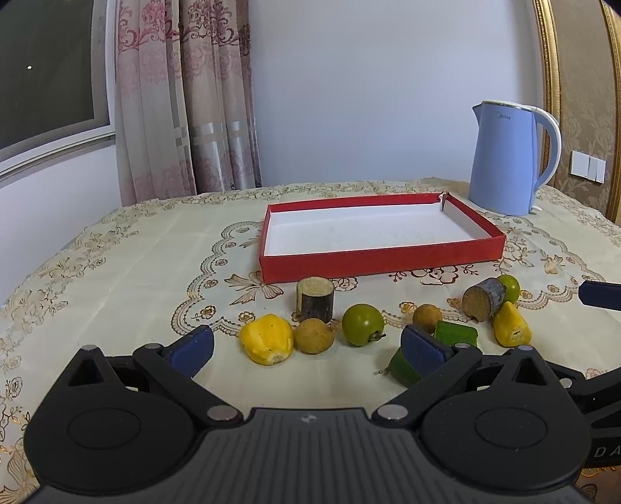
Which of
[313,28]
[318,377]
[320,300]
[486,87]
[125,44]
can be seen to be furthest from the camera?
[313,28]

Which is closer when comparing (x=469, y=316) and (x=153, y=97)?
(x=469, y=316)

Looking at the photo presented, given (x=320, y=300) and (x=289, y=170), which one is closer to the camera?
(x=320, y=300)

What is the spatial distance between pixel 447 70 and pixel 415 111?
23.7 cm

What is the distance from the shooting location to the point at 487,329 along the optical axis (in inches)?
9.11

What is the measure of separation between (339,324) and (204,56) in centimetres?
98.2

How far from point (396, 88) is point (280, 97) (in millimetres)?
533

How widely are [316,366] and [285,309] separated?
8.2cm

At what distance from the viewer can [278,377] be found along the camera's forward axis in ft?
0.690

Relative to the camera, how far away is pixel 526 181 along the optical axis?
45.8 centimetres

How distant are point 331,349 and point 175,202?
59.0 cm

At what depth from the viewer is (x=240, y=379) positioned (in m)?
0.208

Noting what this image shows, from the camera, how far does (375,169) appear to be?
121.9cm

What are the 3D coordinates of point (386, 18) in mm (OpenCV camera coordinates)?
(326, -1000, 873)

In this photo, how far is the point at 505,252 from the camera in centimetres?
35.0

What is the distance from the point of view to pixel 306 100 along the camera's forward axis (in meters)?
1.184

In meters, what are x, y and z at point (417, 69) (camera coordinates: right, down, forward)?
(0.440, -0.759, 0.933)

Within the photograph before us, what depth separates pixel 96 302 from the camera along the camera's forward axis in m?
0.302

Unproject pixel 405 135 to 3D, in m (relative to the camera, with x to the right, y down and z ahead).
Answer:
(0.406, -0.514, 1.100)

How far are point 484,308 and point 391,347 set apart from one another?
0.322 ft

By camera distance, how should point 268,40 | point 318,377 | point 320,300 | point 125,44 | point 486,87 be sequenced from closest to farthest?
1. point 318,377
2. point 320,300
3. point 125,44
4. point 486,87
5. point 268,40

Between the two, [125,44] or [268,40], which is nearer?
[125,44]

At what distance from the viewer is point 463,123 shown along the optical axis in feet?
3.144
